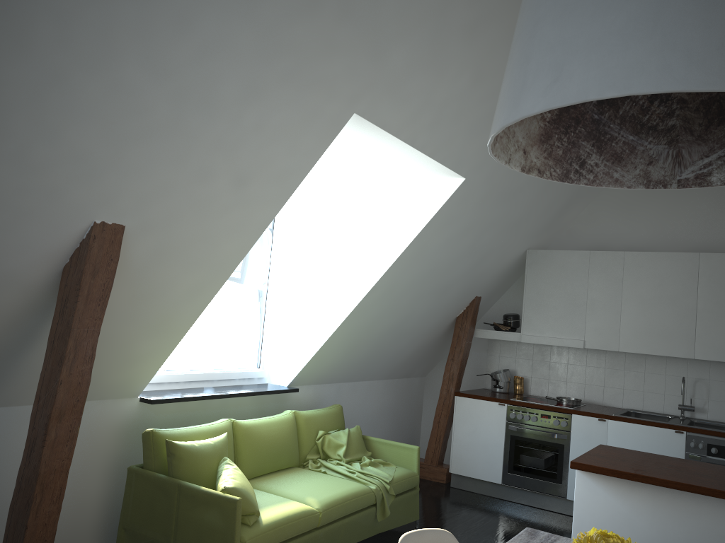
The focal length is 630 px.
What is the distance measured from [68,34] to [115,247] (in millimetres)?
982

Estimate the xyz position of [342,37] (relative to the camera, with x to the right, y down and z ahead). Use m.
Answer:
(-0.09, -1.04, 2.78)

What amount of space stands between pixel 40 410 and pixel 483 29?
285 centimetres

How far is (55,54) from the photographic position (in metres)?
2.07

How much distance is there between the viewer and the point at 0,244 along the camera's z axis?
246cm

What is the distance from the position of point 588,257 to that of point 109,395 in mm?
4277

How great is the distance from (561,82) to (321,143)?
220 centimetres

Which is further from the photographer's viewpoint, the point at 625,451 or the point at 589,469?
the point at 625,451

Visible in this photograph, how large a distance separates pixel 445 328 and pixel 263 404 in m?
2.28

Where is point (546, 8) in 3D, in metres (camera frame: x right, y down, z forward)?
(0.35, -0.50, 1.19)

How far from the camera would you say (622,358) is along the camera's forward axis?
601 centimetres

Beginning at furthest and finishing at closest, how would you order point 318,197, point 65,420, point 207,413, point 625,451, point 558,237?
point 558,237, point 318,197, point 207,413, point 625,451, point 65,420

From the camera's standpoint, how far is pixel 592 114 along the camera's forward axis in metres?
1.62

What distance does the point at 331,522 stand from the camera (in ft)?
12.6

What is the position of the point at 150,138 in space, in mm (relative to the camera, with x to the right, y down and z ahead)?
(-857, -539, 2537)

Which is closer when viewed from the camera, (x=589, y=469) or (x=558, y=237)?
(x=589, y=469)

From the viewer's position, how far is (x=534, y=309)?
605 centimetres

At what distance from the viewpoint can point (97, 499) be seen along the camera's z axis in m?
3.61

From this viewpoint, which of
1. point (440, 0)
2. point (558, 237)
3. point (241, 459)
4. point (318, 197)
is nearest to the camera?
point (440, 0)

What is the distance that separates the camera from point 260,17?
2451 millimetres

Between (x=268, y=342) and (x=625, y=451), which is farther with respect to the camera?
(x=268, y=342)

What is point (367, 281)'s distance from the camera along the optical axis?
4726mm

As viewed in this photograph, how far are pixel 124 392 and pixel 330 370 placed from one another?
6.51 ft
